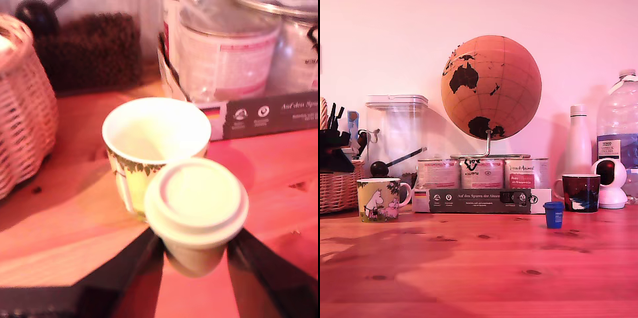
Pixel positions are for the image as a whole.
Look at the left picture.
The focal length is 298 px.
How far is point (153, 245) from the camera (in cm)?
10.2
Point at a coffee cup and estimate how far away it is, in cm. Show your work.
Position in the image: (156, 132)
Edges: (116, 176), (187, 102)
Apparent size = sqrt((187 - 116)**2 + (176 - 102)**2) = 103 px
Physical size ~ 8.5 cm
Distance = focal length * physical size / apparent size = 298 * 8.5 / 103 = 24.6 cm
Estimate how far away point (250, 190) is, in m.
0.29
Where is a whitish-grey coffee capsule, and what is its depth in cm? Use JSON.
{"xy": [196, 202], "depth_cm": 10.0}
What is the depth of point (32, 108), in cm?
25.4
